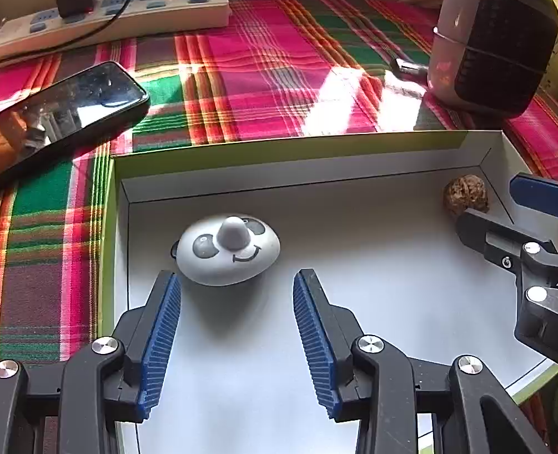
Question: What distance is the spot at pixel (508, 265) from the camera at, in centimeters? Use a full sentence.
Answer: The spot at pixel (508, 265) is at a depth of 11.6 cm.

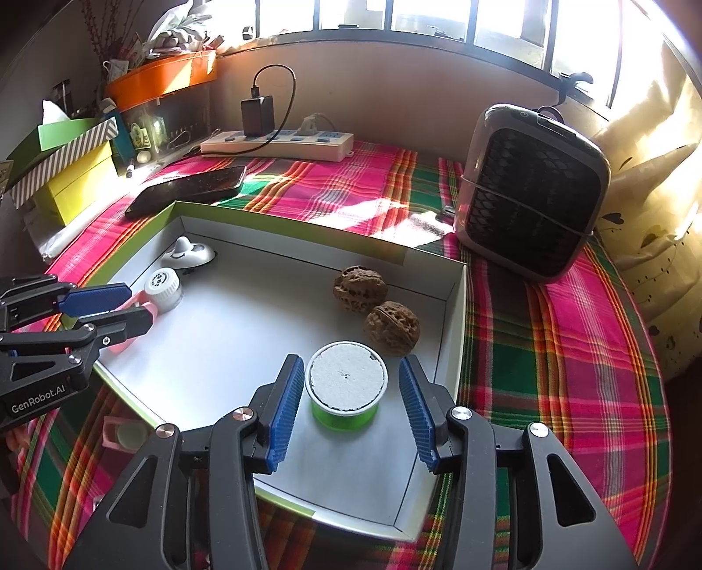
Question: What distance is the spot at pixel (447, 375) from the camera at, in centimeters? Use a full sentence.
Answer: The spot at pixel (447, 375) is at a depth of 11.7 cm.

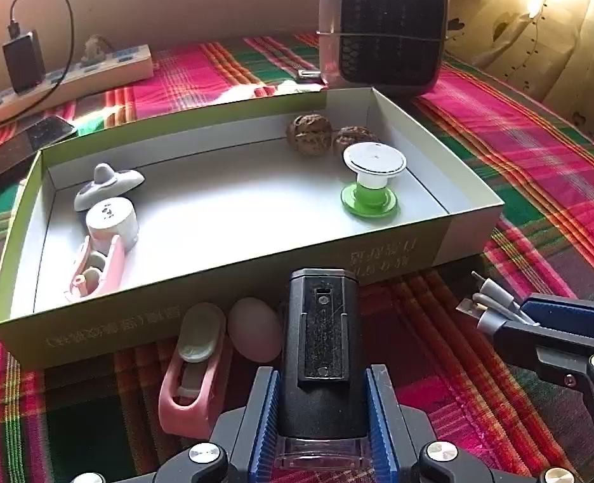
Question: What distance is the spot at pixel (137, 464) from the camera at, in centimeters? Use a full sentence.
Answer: The spot at pixel (137, 464) is at a depth of 11.8 cm.

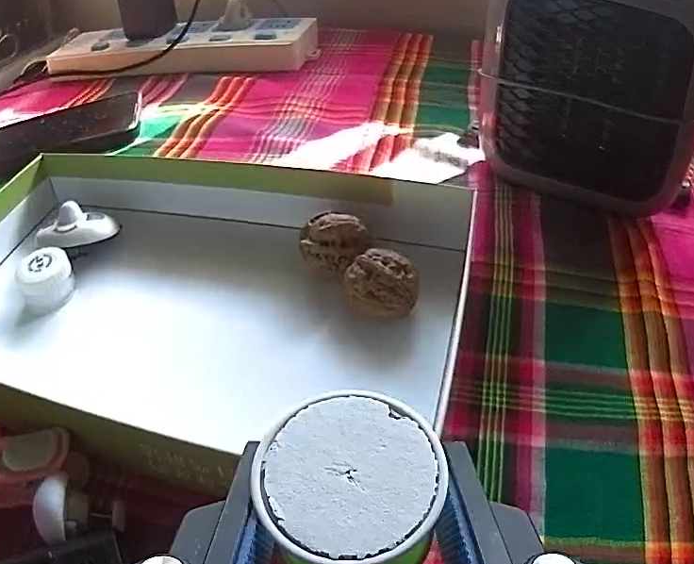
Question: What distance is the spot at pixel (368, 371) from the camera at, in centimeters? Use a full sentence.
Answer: The spot at pixel (368, 371) is at a depth of 21.6 cm.

